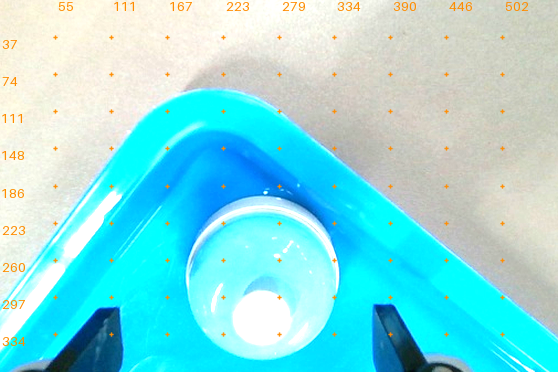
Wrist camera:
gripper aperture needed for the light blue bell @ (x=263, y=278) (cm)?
It measures about 6.0 cm.

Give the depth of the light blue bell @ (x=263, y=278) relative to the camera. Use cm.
Roughly 15.4 cm.

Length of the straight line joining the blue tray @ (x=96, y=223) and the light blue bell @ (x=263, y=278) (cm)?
Roughly 6.2 cm in a straight line.

